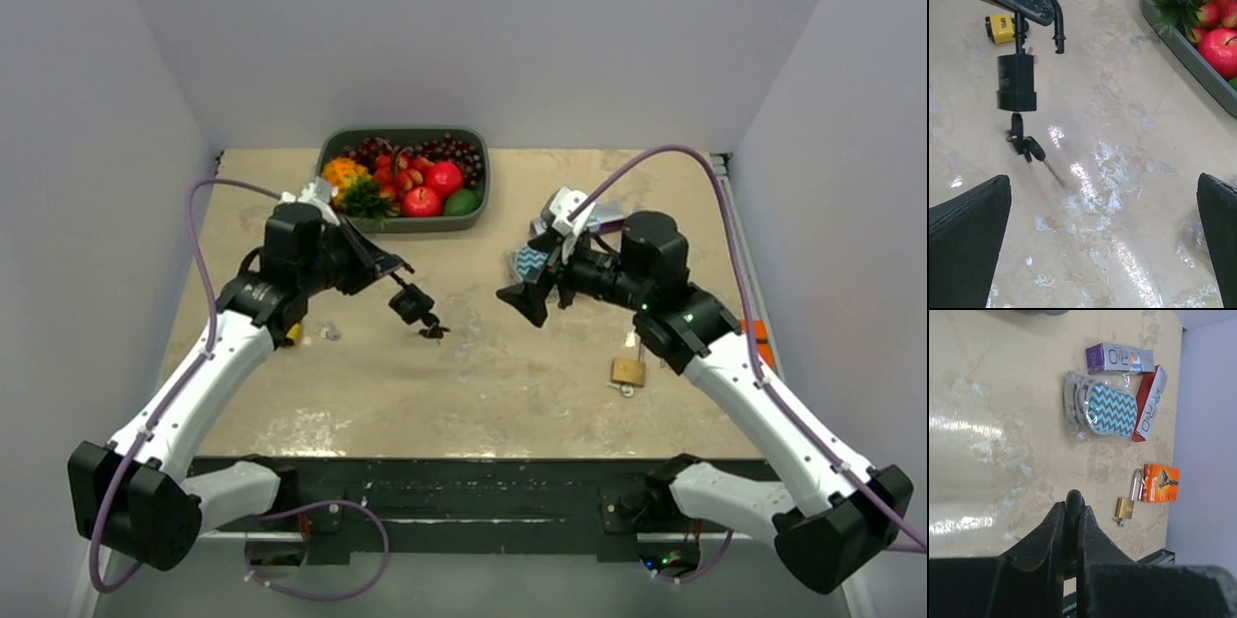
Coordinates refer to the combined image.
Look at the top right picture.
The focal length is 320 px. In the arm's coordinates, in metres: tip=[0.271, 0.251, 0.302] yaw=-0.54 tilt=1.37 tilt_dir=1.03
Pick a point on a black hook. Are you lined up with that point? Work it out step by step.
Black hook: at (1058, 23)
Spot straight below the gripper: (1097, 264)
Gap right in the picture ~ -0.038 m
Gap up in the picture ~ 0.164 m
Picture right, in the arm's axes = (cos(yaw), sin(yaw)) = (cos(-0.54), sin(-0.54)) = (0.858, -0.514)
Picture up, in the arm's axes = (-sin(yaw), cos(yaw)) = (0.514, 0.858)
Move = gap right * picture right + gap up * picture up = -0.038 * (0.858, -0.514) + 0.164 * (0.514, 0.858) = (0.052, 0.160) m
Target = tip + move = (0.271, 0.251) + (0.052, 0.160) = (0.323, 0.411) m
Length of the move = sqrt(0.052**2 + 0.160**2) = 0.168 m
Lined up (within 0.02 m)? 0.168 >= 0.02, so no
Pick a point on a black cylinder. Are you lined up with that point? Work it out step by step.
Black cylinder: at (1017, 81)
Spot straight below the gripper: (1097, 264)
Gap right in the picture ~ -0.066 m
Gap up in the picture ~ 0.105 m
Picture right, in the arm's axes = (cos(yaw), sin(yaw)) = (cos(-0.54), sin(-0.54)) = (0.858, -0.514)
Picture up, in the arm's axes = (-sin(yaw), cos(yaw)) = (0.514, 0.858)
Move = gap right * picture right + gap up * picture up = -0.066 * (0.858, -0.514) + 0.105 * (0.514, 0.858) = (-0.003, 0.124) m
Target = tip + move = (0.271, 0.251) + (-0.003, 0.124) = (0.268, 0.375) m
Length of the move = sqrt((-0.003)**2 + 0.124**2) = 0.124 m
Lined up (within 0.02 m)? 0.124 >= 0.02, so no
